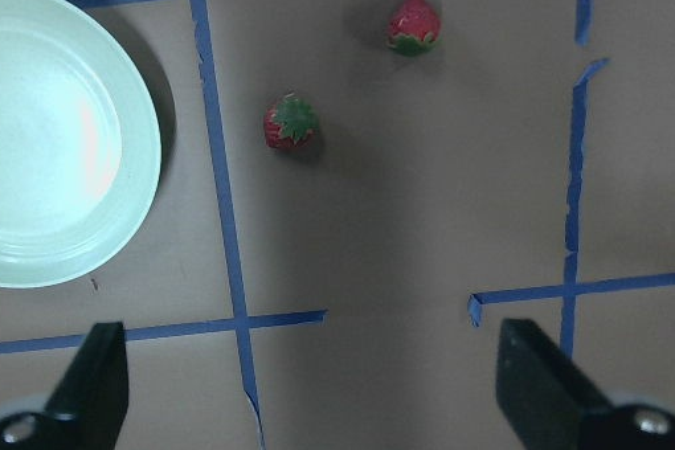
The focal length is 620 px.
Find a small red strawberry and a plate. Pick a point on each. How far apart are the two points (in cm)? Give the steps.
Small red strawberry: at (416, 24), depth ~ 35.7 cm
Plate: at (0, 123), depth ~ 40.0 cm
Gap across the image ~ 26.3 cm
Depth gap = 40.0 - 35.7 = 4.3 cm
Distance = sqrt(gap across the image**2 + depth gap**2) = sqrt(26.3**2 + 4.3**2) = 26.6 cm
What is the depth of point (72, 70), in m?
0.39
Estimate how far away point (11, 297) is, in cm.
44.6
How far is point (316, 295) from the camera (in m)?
0.45
